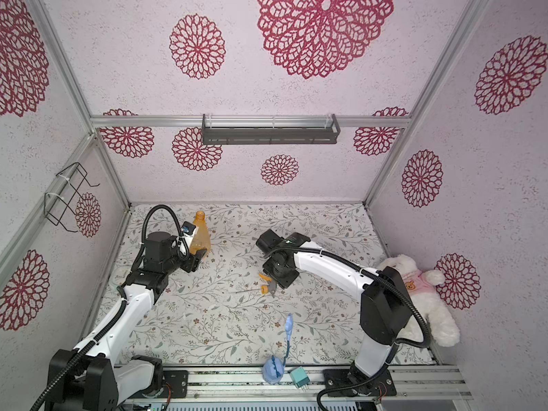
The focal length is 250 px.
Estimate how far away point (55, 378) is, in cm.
40.2
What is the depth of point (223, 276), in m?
0.989
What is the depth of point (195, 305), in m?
0.915
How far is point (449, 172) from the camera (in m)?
0.812
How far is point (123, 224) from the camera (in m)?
1.207
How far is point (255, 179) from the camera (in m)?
1.191
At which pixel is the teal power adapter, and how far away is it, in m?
(301, 380), 0.743 m
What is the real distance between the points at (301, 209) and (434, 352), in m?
0.721
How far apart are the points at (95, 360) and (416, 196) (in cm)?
111.8
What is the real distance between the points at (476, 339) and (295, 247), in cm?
61.5
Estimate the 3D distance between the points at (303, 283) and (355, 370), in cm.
35.0
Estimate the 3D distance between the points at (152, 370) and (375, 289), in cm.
55.8
